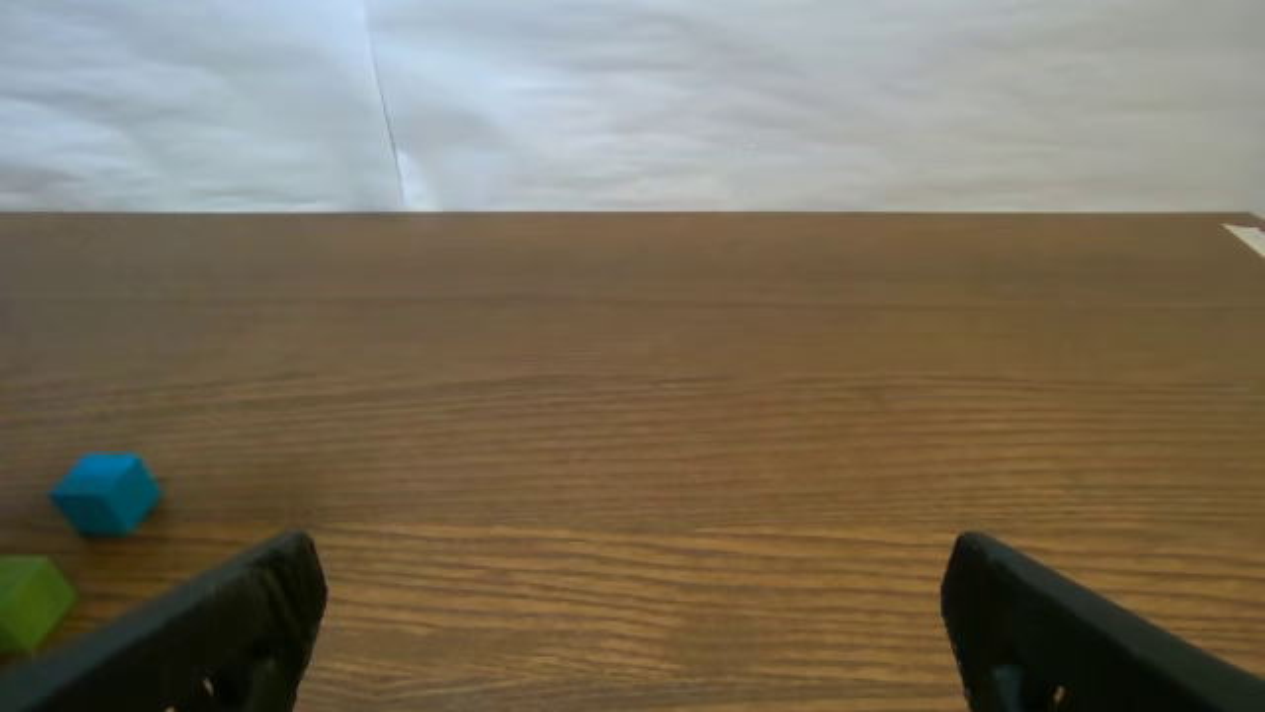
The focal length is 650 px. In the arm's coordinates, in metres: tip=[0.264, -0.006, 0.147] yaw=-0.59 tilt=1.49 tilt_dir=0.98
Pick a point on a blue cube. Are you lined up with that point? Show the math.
Blue cube: pixel (103, 493)
Going straight down, the gripper lands: below the picture
Offset right in the picture ≈ -0.246 m
Offset up in the picture ≈ 0.142 m
Picture right, in the arm's axes = (cos(yaw), sin(yaw)) = (cos(-0.59), sin(-0.59)) = (0.831, -0.556)
Picture up, in the arm's axes = (-sin(yaw), cos(yaw)) = (0.556, 0.831)
Move = offset right × picture right + offset up × picture up = -0.246 × (0.831, -0.556) + 0.142 × (0.556, 0.831) = (-0.125, 0.255) m
Target = tip + move = (0.264, -0.006) + (-0.125, 0.255) = (0.139, 0.249) m
Length of the move = √((-0.125)² + 0.255²) = 0.284 m
Lined up (within 0.02 m)? 0.284 ≥ 0.02, so no
